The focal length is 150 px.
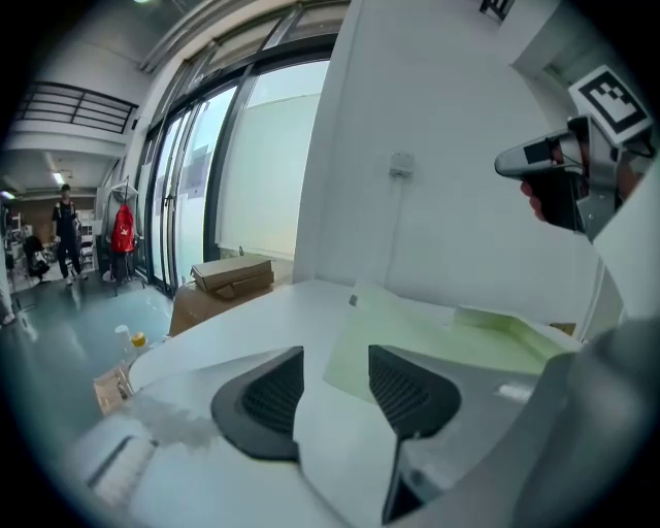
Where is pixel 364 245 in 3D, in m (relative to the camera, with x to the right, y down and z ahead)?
(0.121, -0.089, 0.602)

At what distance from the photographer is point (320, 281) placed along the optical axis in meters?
0.639

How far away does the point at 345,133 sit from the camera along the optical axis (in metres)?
0.527

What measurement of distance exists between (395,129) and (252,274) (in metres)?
0.807

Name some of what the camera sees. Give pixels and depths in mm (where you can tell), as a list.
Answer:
- folder [413,324]
- socket [401,163]: 493 mm

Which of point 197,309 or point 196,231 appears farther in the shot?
point 196,231

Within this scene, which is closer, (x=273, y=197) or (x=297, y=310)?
(x=297, y=310)

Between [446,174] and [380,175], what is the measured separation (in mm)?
273

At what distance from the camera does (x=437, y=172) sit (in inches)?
19.36

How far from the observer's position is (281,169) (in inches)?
35.98

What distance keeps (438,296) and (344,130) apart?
79.7 centimetres

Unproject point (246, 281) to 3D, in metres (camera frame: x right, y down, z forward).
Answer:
(-0.302, 0.044, 0.498)

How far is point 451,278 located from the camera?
546 millimetres

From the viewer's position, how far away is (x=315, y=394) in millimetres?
166

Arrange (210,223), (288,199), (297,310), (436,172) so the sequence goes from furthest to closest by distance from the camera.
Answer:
1. (210,223)
2. (288,199)
3. (436,172)
4. (297,310)

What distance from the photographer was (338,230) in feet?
2.002

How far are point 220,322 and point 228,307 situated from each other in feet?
0.542

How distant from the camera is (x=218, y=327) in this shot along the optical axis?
0.828ft
